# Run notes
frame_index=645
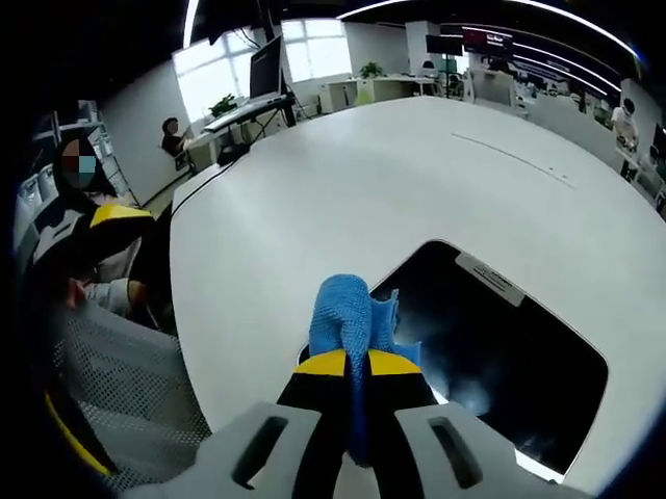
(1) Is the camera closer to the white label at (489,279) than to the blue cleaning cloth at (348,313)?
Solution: No.
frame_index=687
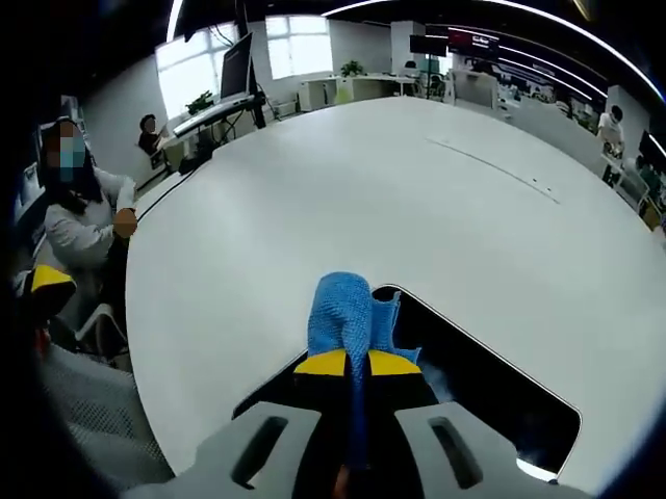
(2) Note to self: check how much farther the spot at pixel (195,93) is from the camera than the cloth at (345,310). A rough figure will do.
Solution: 2.36 m.
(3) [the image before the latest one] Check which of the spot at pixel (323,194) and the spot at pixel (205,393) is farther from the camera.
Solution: The spot at pixel (323,194).
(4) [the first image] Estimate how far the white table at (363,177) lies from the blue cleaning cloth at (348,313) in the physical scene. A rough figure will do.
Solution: 0.22 m.
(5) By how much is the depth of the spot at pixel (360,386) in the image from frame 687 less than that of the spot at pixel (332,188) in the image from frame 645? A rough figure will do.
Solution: 0.19 m.
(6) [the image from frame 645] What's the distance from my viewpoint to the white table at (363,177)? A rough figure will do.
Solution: 0.28 m.
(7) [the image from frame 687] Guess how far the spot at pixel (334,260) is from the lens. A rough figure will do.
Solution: 0.18 m.
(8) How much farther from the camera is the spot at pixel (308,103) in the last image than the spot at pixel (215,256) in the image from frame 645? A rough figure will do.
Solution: 3.51 m.
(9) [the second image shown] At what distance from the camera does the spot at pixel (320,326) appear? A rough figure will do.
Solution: 0.12 m.
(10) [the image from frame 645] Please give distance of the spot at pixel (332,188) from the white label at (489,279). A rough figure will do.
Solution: 0.21 m.
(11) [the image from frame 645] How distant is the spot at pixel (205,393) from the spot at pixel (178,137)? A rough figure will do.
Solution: 3.63 m.
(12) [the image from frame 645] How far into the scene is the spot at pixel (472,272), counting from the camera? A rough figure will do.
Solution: 0.15 m.
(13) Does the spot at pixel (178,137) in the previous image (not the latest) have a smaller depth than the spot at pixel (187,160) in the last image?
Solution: No.
